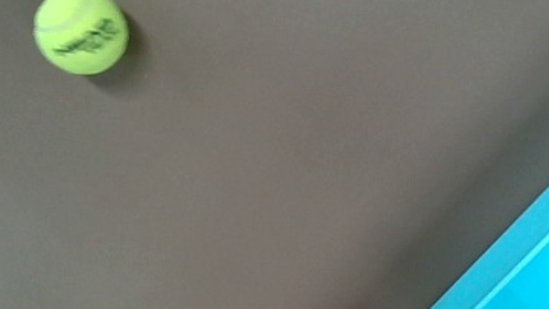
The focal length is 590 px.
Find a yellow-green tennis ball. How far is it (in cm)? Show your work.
Position in the image: (81, 34)
Opposite edges: (34, 31), (126, 31)
Span in the image = 126 − 34 = 92 px
True span ≈ 6.6 cm
Distance = focal length × true span ÷ span in the image = 590 × 6.6 ÷ 92 = 42.3 cm
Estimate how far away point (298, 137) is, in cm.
49.2
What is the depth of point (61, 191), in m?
0.532
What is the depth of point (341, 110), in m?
0.481
